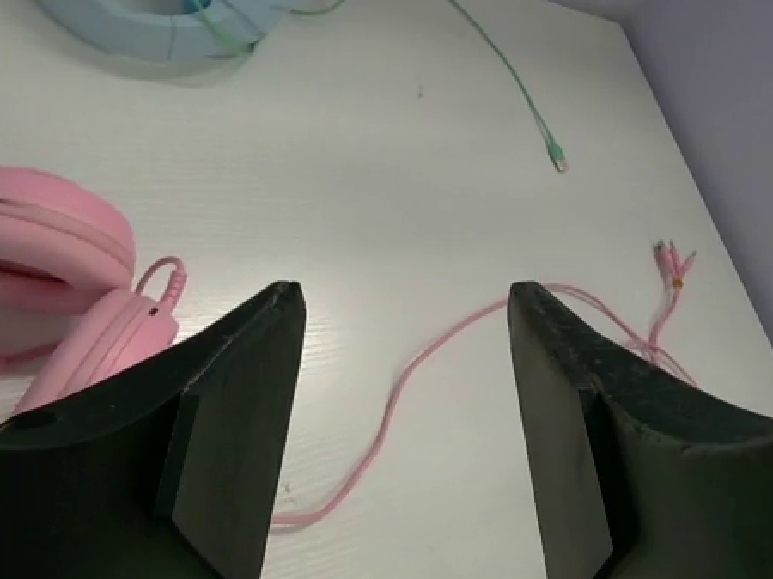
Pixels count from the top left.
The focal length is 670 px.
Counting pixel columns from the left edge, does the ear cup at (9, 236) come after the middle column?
No
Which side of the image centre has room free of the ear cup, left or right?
Right
